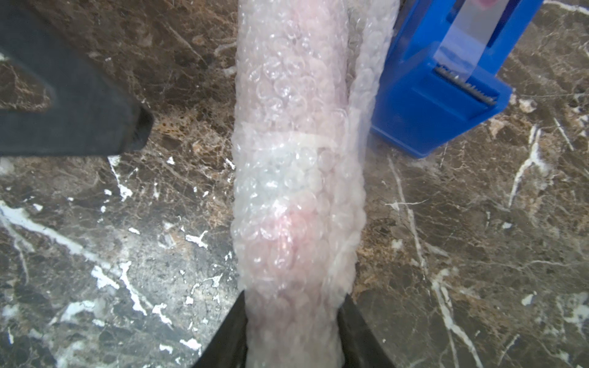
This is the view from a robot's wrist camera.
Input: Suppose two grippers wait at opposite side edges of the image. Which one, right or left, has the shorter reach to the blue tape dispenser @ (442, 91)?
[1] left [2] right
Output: [2] right
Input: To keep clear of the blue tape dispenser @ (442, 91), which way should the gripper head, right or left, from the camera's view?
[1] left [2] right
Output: [1] left
